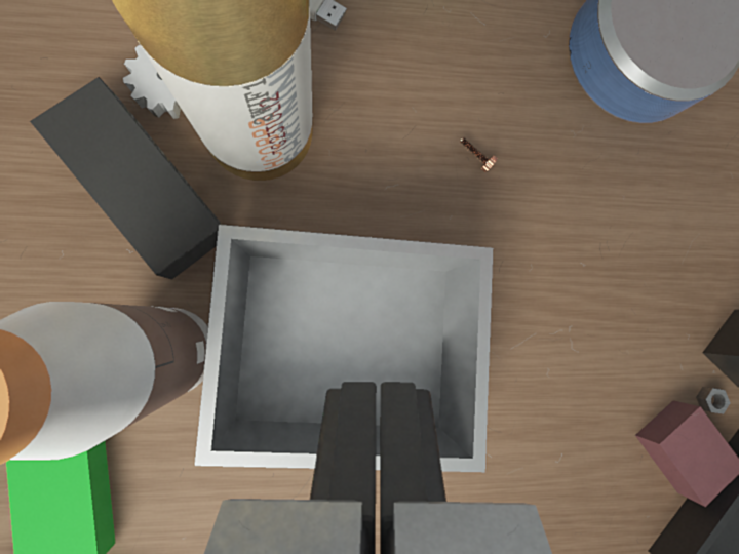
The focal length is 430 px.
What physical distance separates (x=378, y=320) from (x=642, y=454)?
0.163m

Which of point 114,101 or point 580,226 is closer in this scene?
point 114,101

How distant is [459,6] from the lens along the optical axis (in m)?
0.247

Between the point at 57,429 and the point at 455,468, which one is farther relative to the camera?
the point at 455,468

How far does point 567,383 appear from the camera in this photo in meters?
0.234

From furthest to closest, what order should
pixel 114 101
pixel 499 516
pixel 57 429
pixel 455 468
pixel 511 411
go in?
pixel 511 411, pixel 114 101, pixel 455 468, pixel 57 429, pixel 499 516

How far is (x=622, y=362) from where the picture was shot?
0.785 ft

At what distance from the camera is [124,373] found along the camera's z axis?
117 millimetres

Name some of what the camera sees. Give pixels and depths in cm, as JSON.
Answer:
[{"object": "bottle", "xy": [90, 372], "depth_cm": 10.6}, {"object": "block", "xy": [129, 179], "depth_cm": 19.5}, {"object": "bin", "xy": [339, 331], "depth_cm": 21.9}, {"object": "gear", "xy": [149, 86], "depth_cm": 21.3}, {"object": "bolt", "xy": [479, 155], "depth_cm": 23.4}]

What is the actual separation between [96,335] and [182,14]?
0.279 feet

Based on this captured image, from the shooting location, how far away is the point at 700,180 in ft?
0.839

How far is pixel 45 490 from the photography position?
7.27 inches

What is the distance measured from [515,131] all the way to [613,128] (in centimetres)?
6.0

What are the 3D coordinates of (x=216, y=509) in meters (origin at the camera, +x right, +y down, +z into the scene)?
(-0.074, 0.112, 0.207)

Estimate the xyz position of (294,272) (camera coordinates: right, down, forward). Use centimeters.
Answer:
(-3.8, -0.2, 21.9)

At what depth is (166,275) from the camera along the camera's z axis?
0.665 ft

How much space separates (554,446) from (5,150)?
0.317 meters

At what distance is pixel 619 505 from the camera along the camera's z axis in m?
0.232
